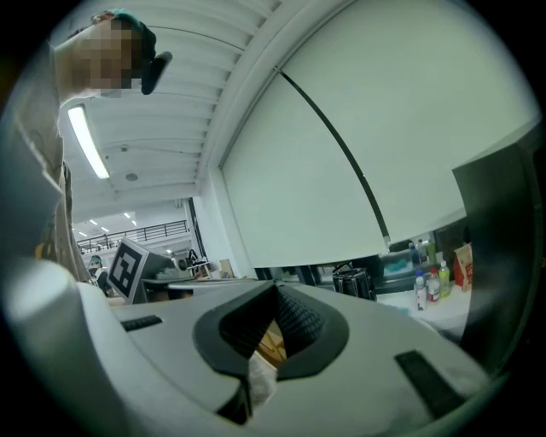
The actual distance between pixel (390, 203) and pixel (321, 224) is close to 47 centimetres.
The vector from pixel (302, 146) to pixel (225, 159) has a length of 149 centimetres.
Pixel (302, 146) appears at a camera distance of 90 centimetres.
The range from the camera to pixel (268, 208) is 132 centimetres.
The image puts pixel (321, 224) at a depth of 91 centimetres.
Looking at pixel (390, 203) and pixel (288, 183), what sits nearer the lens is pixel (390, 203).
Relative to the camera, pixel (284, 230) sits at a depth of 120 centimetres.
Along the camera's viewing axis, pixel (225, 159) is 193 centimetres out.
